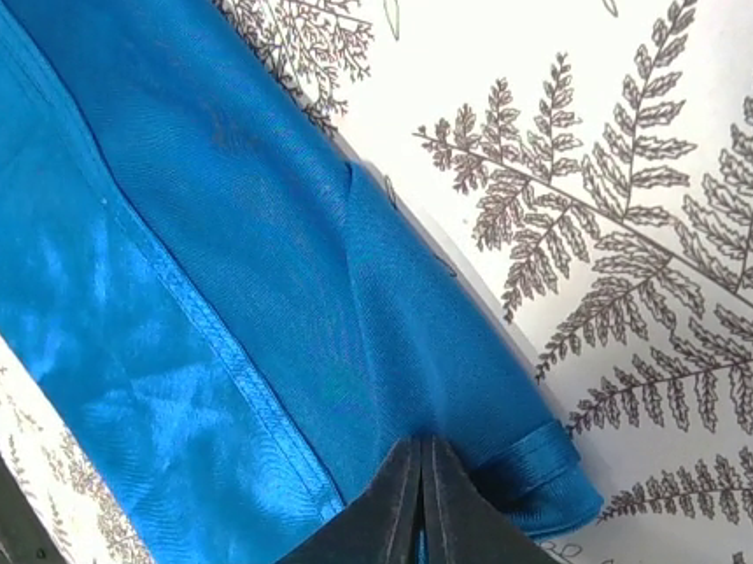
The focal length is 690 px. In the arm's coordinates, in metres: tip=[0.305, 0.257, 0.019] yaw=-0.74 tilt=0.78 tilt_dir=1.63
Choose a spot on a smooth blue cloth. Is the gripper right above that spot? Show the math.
Smooth blue cloth: at (237, 323)
Where the gripper would land: (442, 441)
Offset right in the image ≈ -0.064 m
Offset up in the image ≈ 0.017 m
Image right, in the arm's axes = (cos(yaw), sin(yaw)) = (cos(-0.74), sin(-0.74)) = (0.738, -0.674)
Image up, in the arm's axes = (-sin(yaw), cos(yaw)) = (0.674, 0.738)
Move = offset right × image right + offset up × image up = -0.064 × (0.738, -0.674) + 0.017 × (0.674, 0.738) = (-0.036, 0.056) m
New position = tip + move = (0.305, 0.257) + (-0.036, 0.056) = (0.269, 0.313) m
Length of the move = √((-0.036)² + 0.056²) = 0.067 m
Lined up (within 0.02 m)? 0.067 ≥ 0.02, so no
